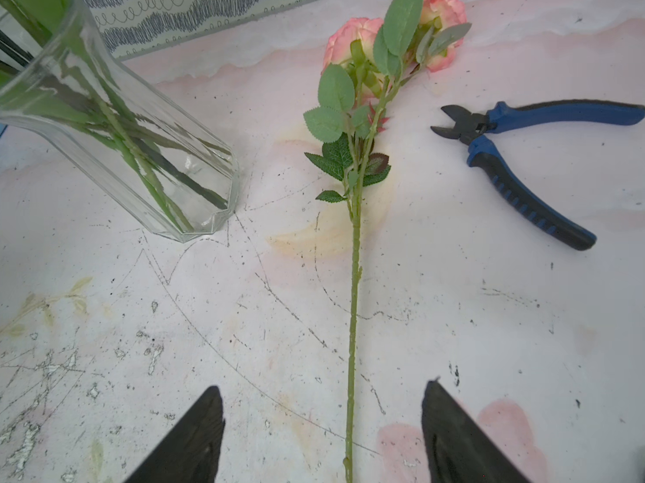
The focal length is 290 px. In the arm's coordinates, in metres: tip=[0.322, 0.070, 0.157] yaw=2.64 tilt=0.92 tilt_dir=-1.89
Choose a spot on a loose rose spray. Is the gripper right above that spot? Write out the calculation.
Loose rose spray: pixel (352, 318)
Where the gripper would land: (363, 389)
Gap right in the image ≈ -0.004 m
Gap up in the image ≈ 0.047 m
Image right, in the arm's axes = (cos(yaw), sin(yaw)) = (cos(2.64), sin(2.64)) = (-0.877, 0.481)
Image up, in the arm's axes = (-sin(yaw), cos(yaw)) = (-0.481, -0.877)
Move = gap right * image right + gap up * image up = -0.004 * (-0.877, 0.481) + 0.047 * (-0.481, -0.877) = (-0.019, -0.043) m
New position = tip + move = (0.322, 0.070) + (-0.019, -0.043) = (0.303, 0.027) m
Distance to move = sqrt((-0.019)^2 + (-0.043)^2) = 0.047 m
Lined up (within 0.02 m)? 0.047 >= 0.02, so no
